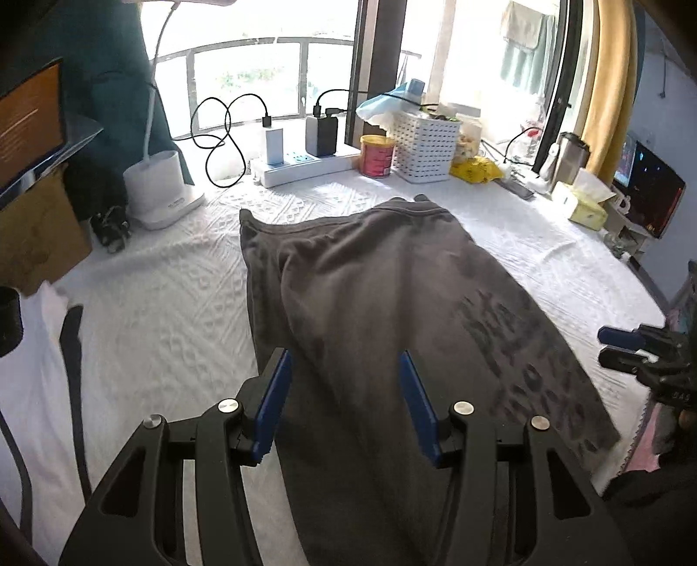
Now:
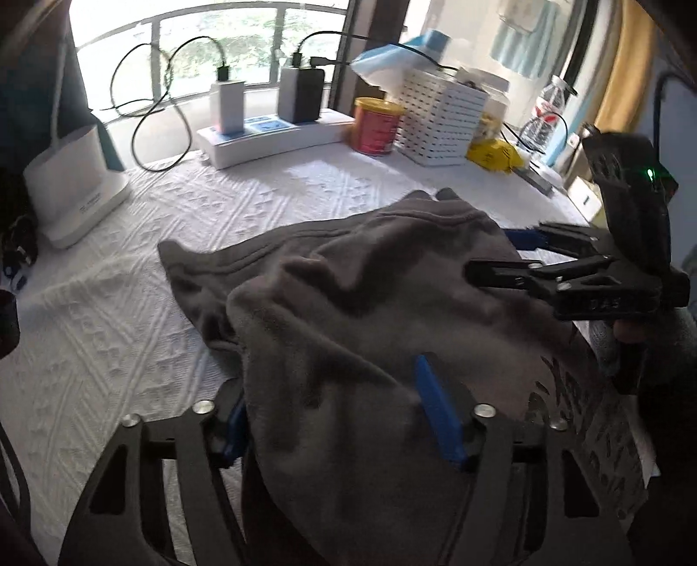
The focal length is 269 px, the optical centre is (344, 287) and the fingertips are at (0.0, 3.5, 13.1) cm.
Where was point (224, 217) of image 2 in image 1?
[273, 215]
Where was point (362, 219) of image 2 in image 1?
[359, 214]
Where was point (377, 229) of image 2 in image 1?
[367, 218]
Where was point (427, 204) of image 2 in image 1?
[403, 204]
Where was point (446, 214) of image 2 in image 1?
[417, 210]
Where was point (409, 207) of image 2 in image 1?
[389, 205]
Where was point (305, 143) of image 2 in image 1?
[326, 171]
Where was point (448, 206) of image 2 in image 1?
[419, 205]
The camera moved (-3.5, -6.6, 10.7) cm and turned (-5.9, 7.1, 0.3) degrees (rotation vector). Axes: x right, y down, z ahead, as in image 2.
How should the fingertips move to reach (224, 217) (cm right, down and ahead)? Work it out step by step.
Match in image 1: (273, 215)
Lens distortion: small
Corrected for the turn = (273, 215) rotated by (5.9, -7.1, -0.3) degrees = (232, 181)
Parallax in y = 181 - 217 = -36 px
Pixels from centre = 181 - 287 = -106 px
Depth = (focal length * move down - pixels from centre * move ahead) / parallax = (269 * (-6.6) - (-106) * 10.7) / (-36) = (-1775.4 - (-1134.2)) / (-36) = -641.2 / (-36) = 17.8 cm
Right of the camera: about -8.9 cm
Down from the camera: about -5.1 cm
From the fingertips = (right, down, depth) - fingertips = (-8.9, -5.1, 17.8) - (0.0, 3.5, 13.1) = (-8.9, -8.6, 4.7) cm
Would the fingertips close on that exact spot? no
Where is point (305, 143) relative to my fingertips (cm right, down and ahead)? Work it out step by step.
Match in image 1: (326, 171)
Lens distortion: too large to triangulate
Depth by eye: about 26.8 cm
Right of the camera: about -4.4 cm
Down from the camera: about -16.1 cm
From the fingertips = (right, down, depth) - fingertips = (-4.4, -16.1, 26.8) - (0.0, 3.5, 13.1) = (-4.4, -19.6, 13.7) cm
Would the fingertips close on that exact spot? no
